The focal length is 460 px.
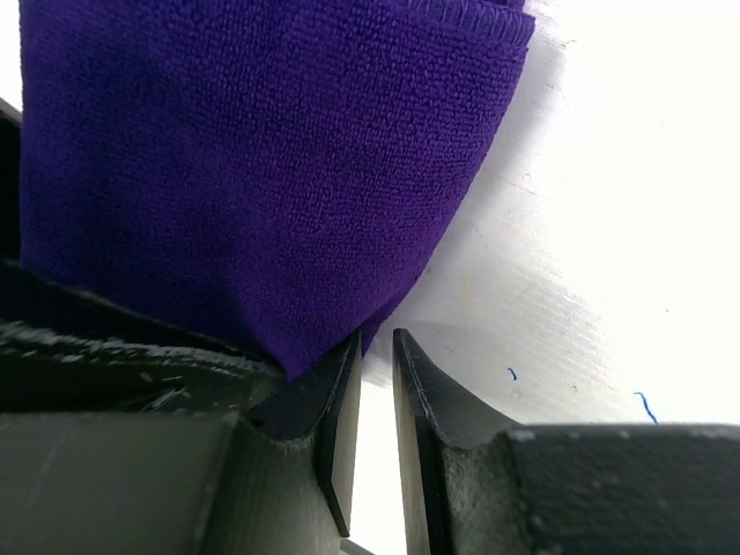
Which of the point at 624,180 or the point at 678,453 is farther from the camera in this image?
the point at 624,180

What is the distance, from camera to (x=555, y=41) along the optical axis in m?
0.110

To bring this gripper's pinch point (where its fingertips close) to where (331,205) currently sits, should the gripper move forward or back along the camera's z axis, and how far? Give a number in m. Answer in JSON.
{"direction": "back", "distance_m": 0.036}

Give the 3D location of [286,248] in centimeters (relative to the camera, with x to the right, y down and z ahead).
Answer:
(-2.5, -1.0, 12.1)

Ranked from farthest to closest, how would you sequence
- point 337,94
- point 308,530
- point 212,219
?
1. point 212,219
2. point 337,94
3. point 308,530

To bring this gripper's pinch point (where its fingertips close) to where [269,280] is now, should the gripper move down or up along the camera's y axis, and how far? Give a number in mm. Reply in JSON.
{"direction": "up", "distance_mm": 19}

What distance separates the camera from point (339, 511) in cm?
7.9

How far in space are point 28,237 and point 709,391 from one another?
7.81 inches

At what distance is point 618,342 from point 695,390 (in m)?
0.026

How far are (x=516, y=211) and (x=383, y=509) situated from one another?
0.476 ft

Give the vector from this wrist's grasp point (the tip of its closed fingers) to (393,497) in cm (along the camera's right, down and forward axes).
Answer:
(0.8, 7.4, 4.6)

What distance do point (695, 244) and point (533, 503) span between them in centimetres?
11.6

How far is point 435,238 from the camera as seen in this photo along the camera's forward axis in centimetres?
12.5

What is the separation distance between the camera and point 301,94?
0.101 meters

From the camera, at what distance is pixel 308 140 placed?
4.19 inches

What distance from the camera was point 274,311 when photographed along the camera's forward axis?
0.133 m

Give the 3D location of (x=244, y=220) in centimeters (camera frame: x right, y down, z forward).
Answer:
(-3.5, -1.7, 11.9)

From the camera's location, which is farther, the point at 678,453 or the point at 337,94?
the point at 337,94

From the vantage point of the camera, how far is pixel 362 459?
19.2 centimetres

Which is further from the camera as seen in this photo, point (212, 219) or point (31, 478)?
point (212, 219)

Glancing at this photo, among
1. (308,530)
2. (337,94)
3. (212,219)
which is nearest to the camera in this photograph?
(308,530)

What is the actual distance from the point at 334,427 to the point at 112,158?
90 millimetres

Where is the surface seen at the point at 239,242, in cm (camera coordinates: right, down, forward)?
(-3.8, -1.2, 12.3)

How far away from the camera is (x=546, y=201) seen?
12.5cm

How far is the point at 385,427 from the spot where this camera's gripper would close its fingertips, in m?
0.049

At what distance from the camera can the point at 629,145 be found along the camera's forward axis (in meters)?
0.113
